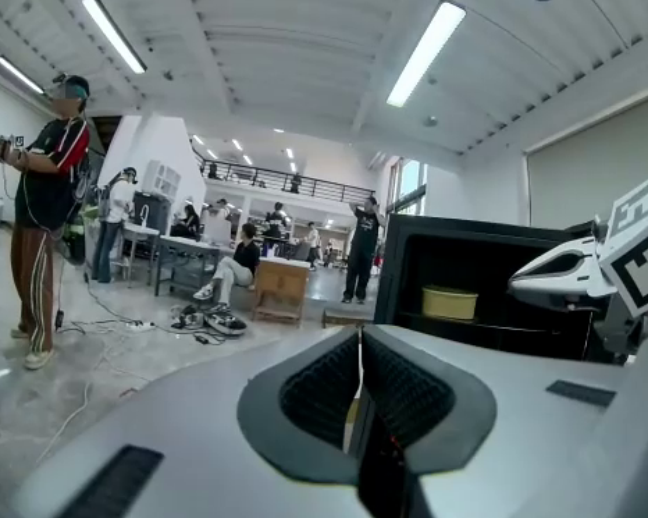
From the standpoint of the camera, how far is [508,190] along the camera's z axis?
6.444 feet

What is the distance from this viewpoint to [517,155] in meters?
1.720

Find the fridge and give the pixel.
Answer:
[504,263]

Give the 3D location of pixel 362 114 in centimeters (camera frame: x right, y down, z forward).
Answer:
(44.0, -184.2, 226.6)

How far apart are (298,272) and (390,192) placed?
12.225 ft

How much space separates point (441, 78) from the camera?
4.862 ft

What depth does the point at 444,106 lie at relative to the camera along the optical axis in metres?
1.888

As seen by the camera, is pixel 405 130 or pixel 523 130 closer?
pixel 523 130

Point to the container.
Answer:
(449, 302)

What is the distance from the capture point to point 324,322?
2802 millimetres

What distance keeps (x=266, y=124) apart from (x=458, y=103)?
8.910ft

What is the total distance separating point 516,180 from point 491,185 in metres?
0.441

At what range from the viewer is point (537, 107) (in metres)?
1.241

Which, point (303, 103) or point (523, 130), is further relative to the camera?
point (303, 103)

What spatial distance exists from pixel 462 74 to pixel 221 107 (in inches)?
132.66

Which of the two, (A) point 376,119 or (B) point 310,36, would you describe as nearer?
(B) point 310,36

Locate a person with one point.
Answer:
[49, 223]

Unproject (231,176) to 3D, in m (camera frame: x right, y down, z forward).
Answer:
(-2.471, -2.066, 5.112)

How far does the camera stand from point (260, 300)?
2.824m

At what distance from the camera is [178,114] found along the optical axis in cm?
269.0
